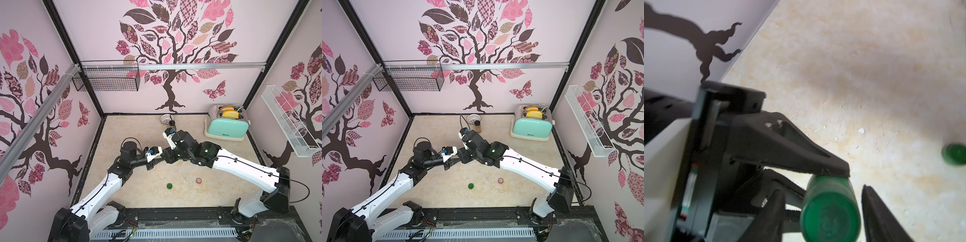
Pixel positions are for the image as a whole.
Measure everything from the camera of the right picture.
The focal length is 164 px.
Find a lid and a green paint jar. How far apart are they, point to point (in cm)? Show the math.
Lid: pixel (829, 223), depth ≈ 8.5 cm
Green paint jar: pixel (827, 183), depth ≈ 9.3 cm
Offset in the image plane ≈ 1.6 cm
Depth offset = 9.3 − 8.5 = 0.8 cm
Total distance = √(offset in the image plane² + depth offset²) = √(1.6² + 0.8²) = 1.8 cm
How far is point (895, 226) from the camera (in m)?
0.065
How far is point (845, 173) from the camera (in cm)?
10.7
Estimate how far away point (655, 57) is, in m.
0.434
